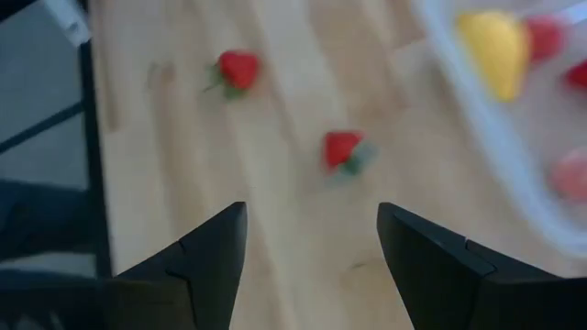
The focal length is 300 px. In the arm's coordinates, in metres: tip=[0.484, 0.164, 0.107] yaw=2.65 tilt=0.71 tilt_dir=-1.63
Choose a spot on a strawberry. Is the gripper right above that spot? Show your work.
Strawberry: pixel (341, 148)
Going straight down, the gripper lands at: (360, 231)
Error right in the picture ~ -0.006 m
Error up in the picture ~ 0.054 m
Picture right, in the arm's axes = (cos(yaw), sin(yaw)) = (cos(2.65), sin(2.65)) = (-0.882, 0.472)
Picture up, in the arm's axes = (-sin(yaw), cos(yaw)) = (-0.472, -0.882)
Move = error right * picture right + error up * picture up = -0.006 * (-0.882, 0.472) + 0.054 * (-0.472, -0.882) = (-0.020, -0.050) m
Target = tip + move = (0.484, 0.164) + (-0.020, -0.050) = (0.464, 0.114) m
Length of the move = sqrt((-0.020)**2 + (-0.050)**2) = 0.054 m
Lined up (within 0.02 m)? 0.054 >= 0.02, so no
